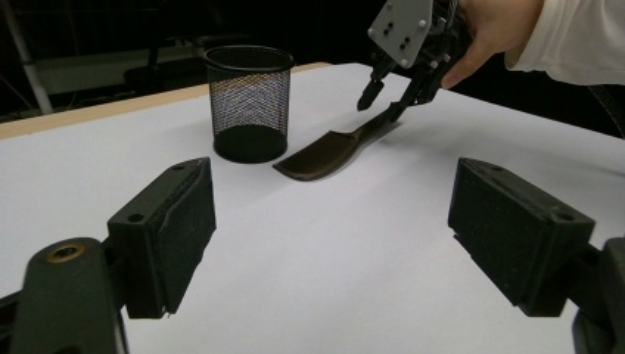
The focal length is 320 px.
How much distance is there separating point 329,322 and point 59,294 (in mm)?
167

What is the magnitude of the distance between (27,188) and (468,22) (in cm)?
43.0

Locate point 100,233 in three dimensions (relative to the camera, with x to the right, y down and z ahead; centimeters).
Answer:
(-15.8, 4.2, 23.7)

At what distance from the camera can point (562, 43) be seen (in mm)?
292

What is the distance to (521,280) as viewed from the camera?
7.9cm

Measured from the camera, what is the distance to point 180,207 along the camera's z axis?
78mm

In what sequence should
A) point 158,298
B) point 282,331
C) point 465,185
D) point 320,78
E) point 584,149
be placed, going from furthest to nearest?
1. point 320,78
2. point 584,149
3. point 282,331
4. point 465,185
5. point 158,298

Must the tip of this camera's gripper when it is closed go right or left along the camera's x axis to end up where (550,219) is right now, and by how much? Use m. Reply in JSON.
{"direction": "right", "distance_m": 0.043}

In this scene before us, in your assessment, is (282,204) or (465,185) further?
(282,204)

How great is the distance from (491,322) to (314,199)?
0.161 m

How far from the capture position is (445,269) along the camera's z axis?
23.7 cm

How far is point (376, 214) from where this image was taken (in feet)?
0.930

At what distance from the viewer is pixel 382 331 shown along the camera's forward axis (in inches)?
7.59

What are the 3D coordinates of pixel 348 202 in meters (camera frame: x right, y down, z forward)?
(0.033, 0.023, 0.295)

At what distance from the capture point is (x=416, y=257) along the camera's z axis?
9.65 inches

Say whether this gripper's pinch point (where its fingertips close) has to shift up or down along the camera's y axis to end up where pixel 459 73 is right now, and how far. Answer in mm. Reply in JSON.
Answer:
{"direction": "up", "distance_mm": 108}

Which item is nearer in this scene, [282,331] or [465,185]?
[465,185]

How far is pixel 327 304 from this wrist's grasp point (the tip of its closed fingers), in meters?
0.123

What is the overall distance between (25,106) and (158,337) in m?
1.867

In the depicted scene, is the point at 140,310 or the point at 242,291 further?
the point at 242,291

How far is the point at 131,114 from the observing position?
1.340ft

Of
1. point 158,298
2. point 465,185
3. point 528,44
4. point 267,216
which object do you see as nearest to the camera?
point 158,298

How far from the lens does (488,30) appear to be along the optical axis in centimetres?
29.9

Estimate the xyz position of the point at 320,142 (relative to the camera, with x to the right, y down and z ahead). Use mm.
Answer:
(10, -41, 376)

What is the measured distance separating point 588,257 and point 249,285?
7.19 inches

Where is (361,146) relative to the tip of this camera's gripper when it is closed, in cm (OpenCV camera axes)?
(5.0, -3.9, 27.7)

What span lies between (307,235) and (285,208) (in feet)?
0.122
